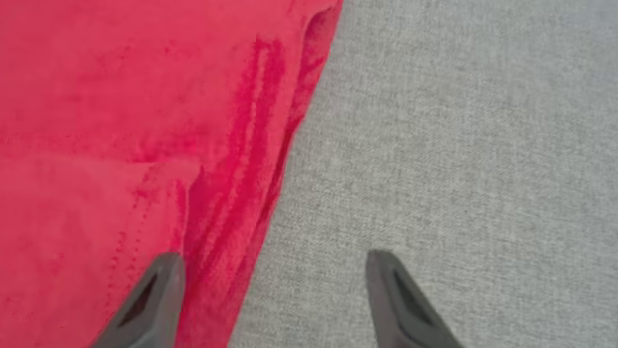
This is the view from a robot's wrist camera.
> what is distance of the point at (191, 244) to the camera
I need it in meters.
Looks like 0.126 m.
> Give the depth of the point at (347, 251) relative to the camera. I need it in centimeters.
It's roughly 14.9 cm from the lens.
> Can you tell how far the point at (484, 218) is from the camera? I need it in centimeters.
About 16.8 cm from the camera.
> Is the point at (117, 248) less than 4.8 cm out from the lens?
no
